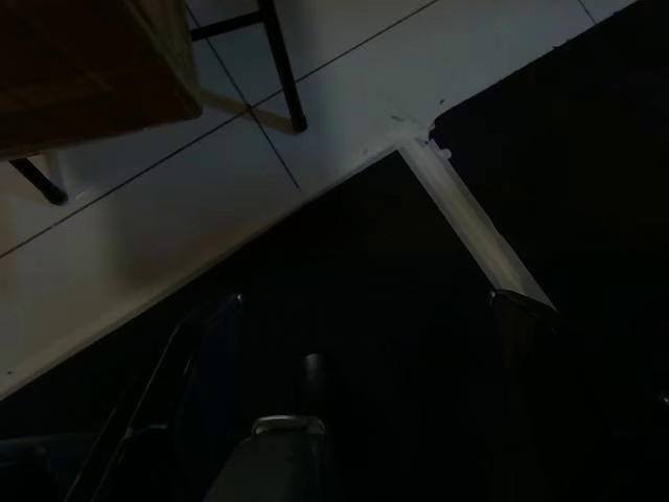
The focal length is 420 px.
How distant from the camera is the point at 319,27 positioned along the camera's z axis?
75.0 cm

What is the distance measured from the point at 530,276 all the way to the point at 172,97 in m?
0.624

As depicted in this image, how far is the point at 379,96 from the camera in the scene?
73.3 cm

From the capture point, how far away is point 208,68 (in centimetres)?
74.2

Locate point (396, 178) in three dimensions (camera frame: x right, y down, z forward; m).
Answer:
(0.102, -0.120, 0.716)

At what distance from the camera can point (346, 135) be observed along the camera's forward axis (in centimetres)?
72.6

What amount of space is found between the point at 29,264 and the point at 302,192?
0.481 meters

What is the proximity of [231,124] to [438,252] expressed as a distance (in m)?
0.418

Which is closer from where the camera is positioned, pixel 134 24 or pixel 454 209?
pixel 134 24

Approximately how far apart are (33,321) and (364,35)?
755 millimetres

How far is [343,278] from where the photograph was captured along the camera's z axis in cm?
69.9

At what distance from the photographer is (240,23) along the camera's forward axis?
55.8 centimetres

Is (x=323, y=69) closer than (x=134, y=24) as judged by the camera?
No

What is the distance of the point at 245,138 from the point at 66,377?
0.499 meters

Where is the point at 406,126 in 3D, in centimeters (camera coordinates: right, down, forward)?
(11.9, -21.2, 72.6)

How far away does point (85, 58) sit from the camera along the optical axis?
0.633ft

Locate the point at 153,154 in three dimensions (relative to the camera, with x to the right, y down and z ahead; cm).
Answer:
(-32.0, -16.4, 72.6)

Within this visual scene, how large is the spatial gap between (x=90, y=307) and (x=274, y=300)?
0.312 meters

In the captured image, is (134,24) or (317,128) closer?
(134,24)

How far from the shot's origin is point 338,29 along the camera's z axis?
0.750 metres

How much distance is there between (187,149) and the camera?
72.6cm
